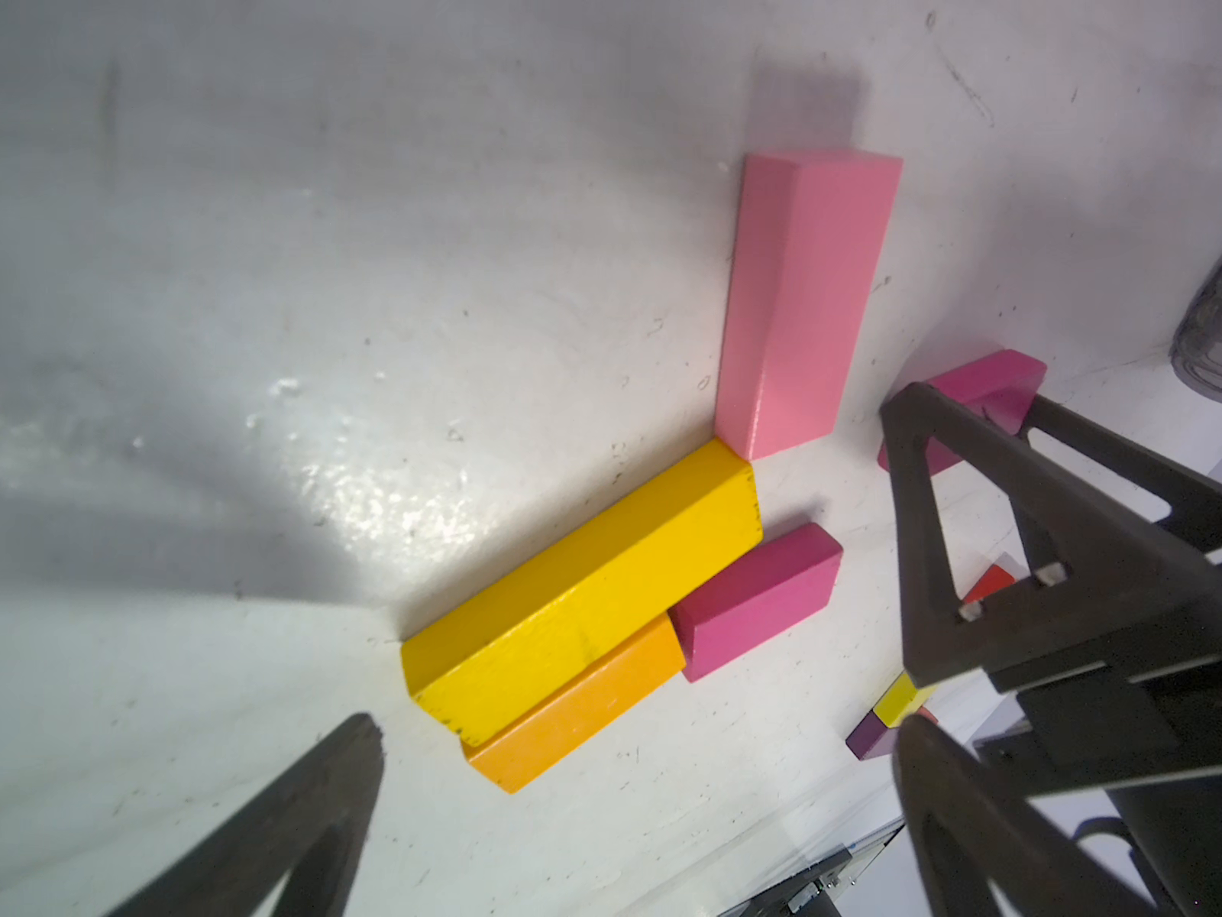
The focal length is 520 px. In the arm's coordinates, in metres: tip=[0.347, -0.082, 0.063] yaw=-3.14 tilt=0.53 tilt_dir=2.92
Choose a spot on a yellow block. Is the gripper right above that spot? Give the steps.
Yellow block: at (505, 651)
Spot straight below the gripper: (575, 615)
Offset right in the image ~ -0.017 m
Offset up in the image ~ -0.002 m
Image right, in the arm's axes = (cos(yaw), sin(yaw)) = (cos(-3.14), sin(-3.14)) = (-1.000, -0.002)
Image up, in the arm's axes = (-sin(yaw), cos(yaw)) = (0.002, -1.000)
Move = offset right * image right + offset up * image up = -0.017 * (-1.000, -0.002) + (-0.002) * (0.002, -1.000) = (0.017, 0.002) m
New position = tip + move = (0.347, -0.082) + (0.017, 0.002) = (0.364, -0.080) m
Distance to move = sqrt(0.017**2 + 0.002**2) = 0.017 m
Lined up (within 0.02 m)? 0.017 < 0.02, so yes
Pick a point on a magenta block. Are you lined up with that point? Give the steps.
Magenta block: at (999, 383)
Spot straight below the gripper: (575, 615)
Offset right in the image ~ 0.155 m
Offset up in the image ~ 0.018 m
Image right, in the arm's axes = (cos(yaw), sin(yaw)) = (cos(-3.14), sin(-3.14)) = (-1.000, -0.002)
Image up, in the arm's axes = (-sin(yaw), cos(yaw)) = (0.002, -1.000)
Move = offset right * image right + offset up * image up = 0.155 * (-1.000, -0.002) + 0.018 * (0.002, -1.000) = (-0.155, -0.018) m
New position = tip + move = (0.347, -0.082) + (-0.155, -0.018) = (0.192, -0.100) m
Distance to move = sqrt((-0.155)**2 + (-0.018)**2) = 0.156 m
Lined up (within 0.02 m)? 0.156 >= 0.02, so no
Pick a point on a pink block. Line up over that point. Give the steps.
Pink block: at (820, 196)
Spot straight below the gripper: (575, 615)
Offset right in the image ~ 0.052 m
Offset up in the image ~ 0.080 m
Image right, in the arm's axes = (cos(yaw), sin(yaw)) = (cos(-3.14), sin(-3.14)) = (-1.000, -0.002)
Image up, in the arm's axes = (-sin(yaw), cos(yaw)) = (0.002, -1.000)
Move = offset right * image right + offset up * image up = 0.052 * (-1.000, -0.002) + 0.080 * (0.002, -1.000) = (-0.052, -0.080) m
New position = tip + move = (0.347, -0.082) + (-0.052, -0.080) = (0.295, -0.162) m
Distance to move = sqrt((-0.052)**2 + (-0.080)**2) = 0.095 m
Lined up to begin with (within 0.02 m)? 0.095 >= 0.02, so no
